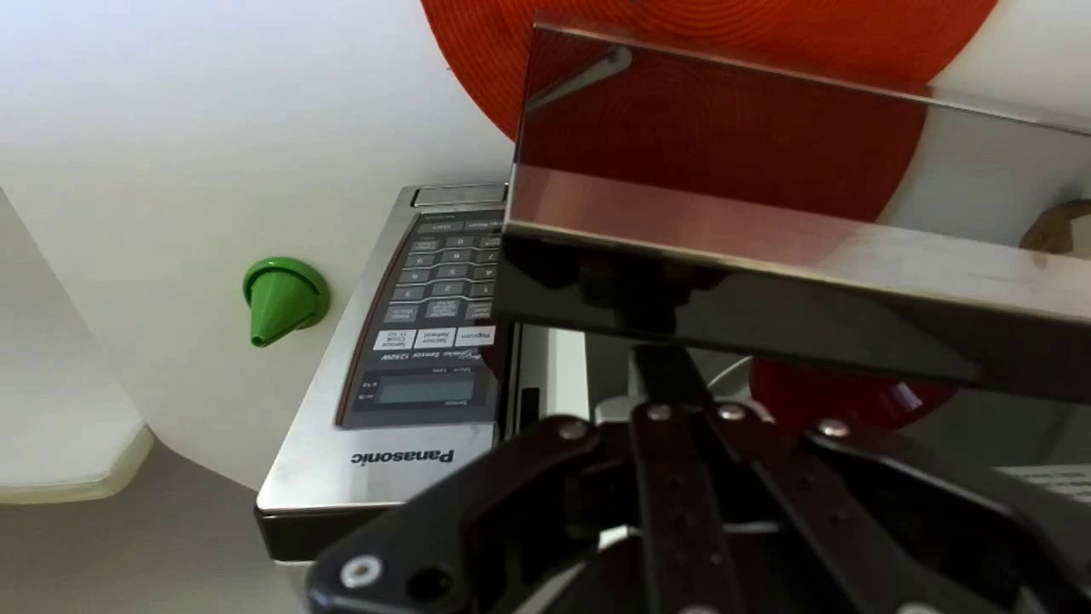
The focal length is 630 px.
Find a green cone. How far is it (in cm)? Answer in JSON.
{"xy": [281, 298], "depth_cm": 50.0}
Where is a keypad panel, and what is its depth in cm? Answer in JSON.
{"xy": [427, 315], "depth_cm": 31.8}
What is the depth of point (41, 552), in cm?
74.8
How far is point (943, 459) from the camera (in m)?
0.111
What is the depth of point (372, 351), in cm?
29.8
